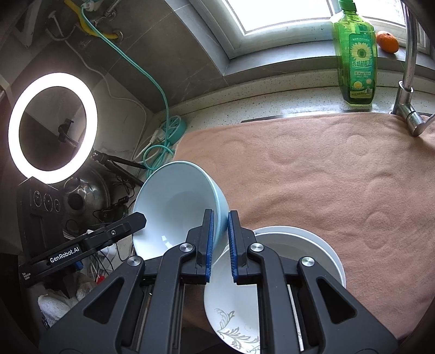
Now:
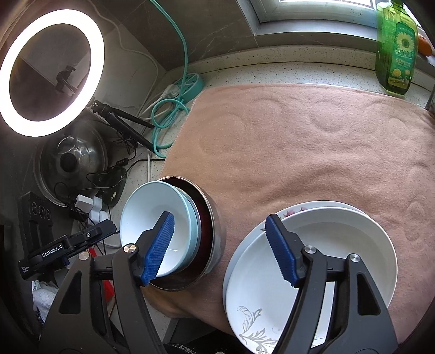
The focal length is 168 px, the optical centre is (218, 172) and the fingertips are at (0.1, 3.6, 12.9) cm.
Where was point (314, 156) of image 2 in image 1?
[270, 188]
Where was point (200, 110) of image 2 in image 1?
[181, 154]
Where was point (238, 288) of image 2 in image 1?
[213, 294]
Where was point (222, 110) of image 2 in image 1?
[199, 153]
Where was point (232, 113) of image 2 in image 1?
[206, 156]
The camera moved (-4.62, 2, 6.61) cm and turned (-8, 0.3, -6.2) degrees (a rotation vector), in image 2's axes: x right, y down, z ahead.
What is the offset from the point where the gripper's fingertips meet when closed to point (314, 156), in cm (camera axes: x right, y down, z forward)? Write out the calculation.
Match in image 1: (270, 188)
Lens distortion: too large to triangulate
Depth by eye ≈ 19.6 cm
Right of the camera ≈ 12.8 cm
Down from the camera ≈ -2.1 cm
From the fingertips = (right, down, depth) − fingertips = (12.8, -2.1, 19.6) − (0.1, 3.6, 12.9) = (12.7, -5.7, 6.7) cm
Would the fingertips close on that exact spot? no
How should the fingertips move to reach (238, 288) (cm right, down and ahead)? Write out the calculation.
Match in image 1: (213, 294)
Lens distortion: too large to triangulate
Depth by eye ≈ 14.1 cm
Right of the camera ≈ 2.1 cm
Down from the camera ≈ 11.9 cm
From the fingertips = (right, down, depth) − fingertips = (2.1, 11.9, 14.1) − (0.1, 3.6, 12.9) = (2.0, 8.3, 1.2) cm
Would the fingertips close on that exact spot? no
